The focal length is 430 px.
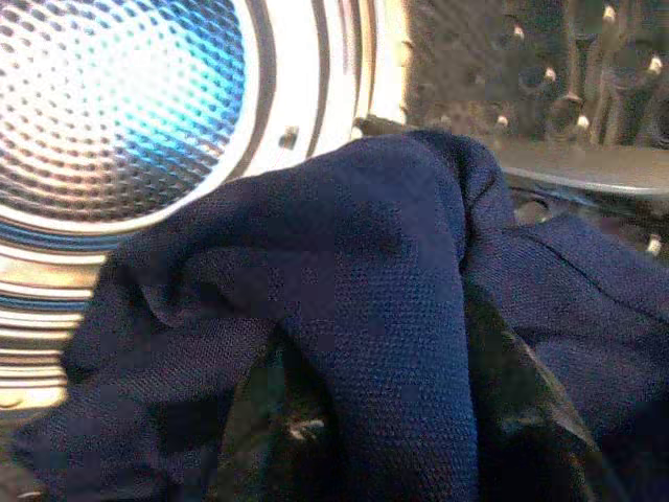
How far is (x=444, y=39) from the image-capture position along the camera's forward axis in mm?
375

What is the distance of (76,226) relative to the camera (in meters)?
0.417

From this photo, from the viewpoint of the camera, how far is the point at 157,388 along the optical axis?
88 millimetres

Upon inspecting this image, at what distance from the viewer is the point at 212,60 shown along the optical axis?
42.1 cm

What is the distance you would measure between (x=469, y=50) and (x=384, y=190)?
1.127 ft

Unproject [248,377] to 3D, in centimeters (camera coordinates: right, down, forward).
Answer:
(-1.4, 1.9, 6.5)

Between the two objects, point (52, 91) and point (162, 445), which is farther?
point (52, 91)

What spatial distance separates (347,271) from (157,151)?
0.422m

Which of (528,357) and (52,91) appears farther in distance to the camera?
(52,91)

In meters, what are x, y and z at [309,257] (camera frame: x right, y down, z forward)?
(-0.005, 0.001, 0.071)

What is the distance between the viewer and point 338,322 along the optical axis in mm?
62

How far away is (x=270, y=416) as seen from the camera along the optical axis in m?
0.058

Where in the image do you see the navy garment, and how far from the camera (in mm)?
[397,303], 60 mm

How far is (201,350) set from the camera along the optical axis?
0.280 feet

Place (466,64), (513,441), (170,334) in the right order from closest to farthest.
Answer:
(513,441)
(170,334)
(466,64)

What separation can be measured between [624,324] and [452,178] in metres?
0.052

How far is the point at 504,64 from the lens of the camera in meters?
0.337

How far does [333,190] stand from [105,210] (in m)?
0.423
